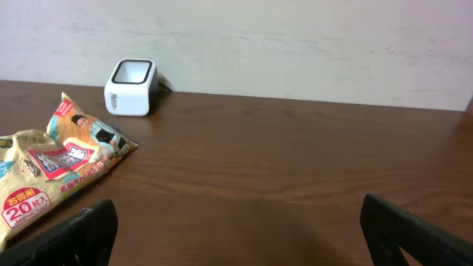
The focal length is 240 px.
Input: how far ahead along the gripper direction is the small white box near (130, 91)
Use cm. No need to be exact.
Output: 38 centimeters
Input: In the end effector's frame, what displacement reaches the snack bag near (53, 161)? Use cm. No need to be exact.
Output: left 23 centimeters / down 9 centimeters / forward 18 centimeters
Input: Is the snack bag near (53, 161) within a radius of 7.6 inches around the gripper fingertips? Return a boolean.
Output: false
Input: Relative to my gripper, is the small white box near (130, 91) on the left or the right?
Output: left
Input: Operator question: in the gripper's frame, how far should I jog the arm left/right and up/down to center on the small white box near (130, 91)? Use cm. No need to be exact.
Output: left 20 centimeters / down 5 centimeters
